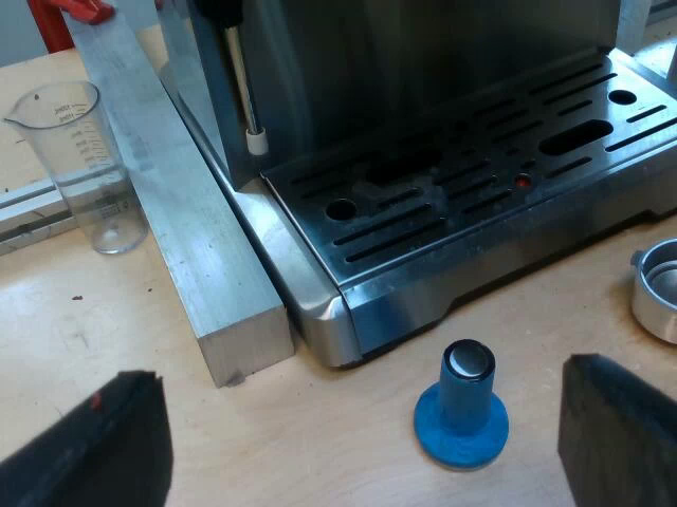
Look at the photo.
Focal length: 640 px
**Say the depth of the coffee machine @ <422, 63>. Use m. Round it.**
0.43 m

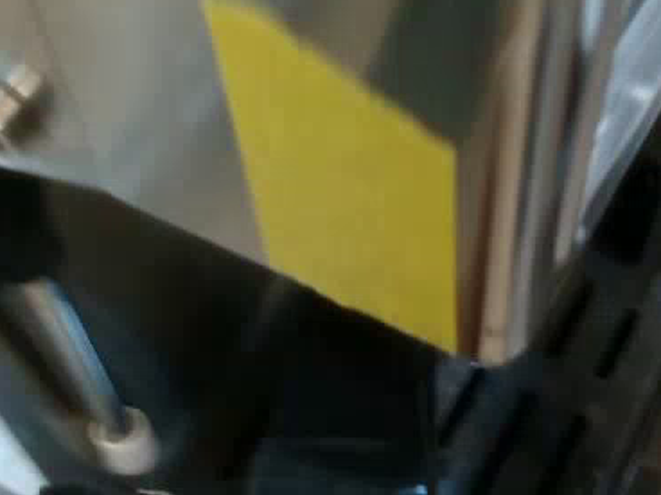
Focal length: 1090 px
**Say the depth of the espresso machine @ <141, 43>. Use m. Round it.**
0.11 m

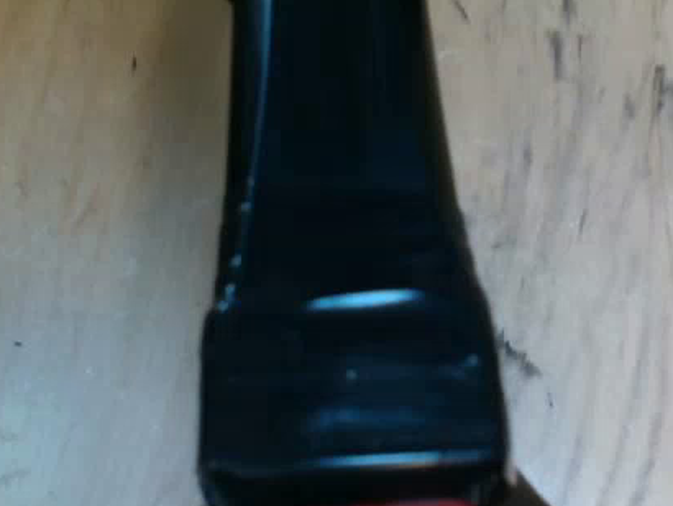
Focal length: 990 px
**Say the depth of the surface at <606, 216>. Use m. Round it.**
0.24 m

